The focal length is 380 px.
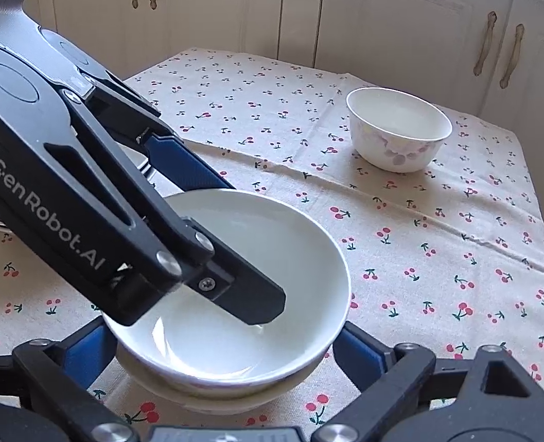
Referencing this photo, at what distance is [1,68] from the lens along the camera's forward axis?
77 millimetres

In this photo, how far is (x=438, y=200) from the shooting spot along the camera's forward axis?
0.339 metres

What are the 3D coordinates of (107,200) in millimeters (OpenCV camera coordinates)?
(-36, -5, 80)

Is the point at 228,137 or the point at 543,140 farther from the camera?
the point at 543,140

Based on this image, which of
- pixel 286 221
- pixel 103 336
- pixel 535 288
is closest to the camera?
pixel 103 336

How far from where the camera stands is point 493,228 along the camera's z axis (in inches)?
12.66

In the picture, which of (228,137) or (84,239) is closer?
(84,239)

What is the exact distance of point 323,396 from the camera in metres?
0.196

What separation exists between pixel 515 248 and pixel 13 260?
0.427m

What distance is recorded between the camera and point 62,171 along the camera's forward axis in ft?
0.230

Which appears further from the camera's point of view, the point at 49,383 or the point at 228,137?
the point at 228,137

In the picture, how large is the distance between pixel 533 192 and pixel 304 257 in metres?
0.375

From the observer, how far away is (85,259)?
0.075 meters

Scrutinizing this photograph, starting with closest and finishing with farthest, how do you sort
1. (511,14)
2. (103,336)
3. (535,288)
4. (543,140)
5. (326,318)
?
1. (103,336)
2. (326,318)
3. (535,288)
4. (511,14)
5. (543,140)

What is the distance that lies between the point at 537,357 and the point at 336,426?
25.0cm

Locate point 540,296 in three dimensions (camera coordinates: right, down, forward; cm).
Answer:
(22.7, 5.9, 26.0)

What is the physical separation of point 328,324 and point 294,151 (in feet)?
0.879

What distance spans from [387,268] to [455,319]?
64mm

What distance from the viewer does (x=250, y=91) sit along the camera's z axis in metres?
0.491

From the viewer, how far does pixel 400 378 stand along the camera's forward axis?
0.079m

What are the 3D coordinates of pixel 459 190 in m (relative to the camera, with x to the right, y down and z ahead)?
(0.188, -0.032, 0.350)

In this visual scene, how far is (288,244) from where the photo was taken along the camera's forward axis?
17.3cm

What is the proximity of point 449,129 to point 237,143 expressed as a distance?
0.711 feet
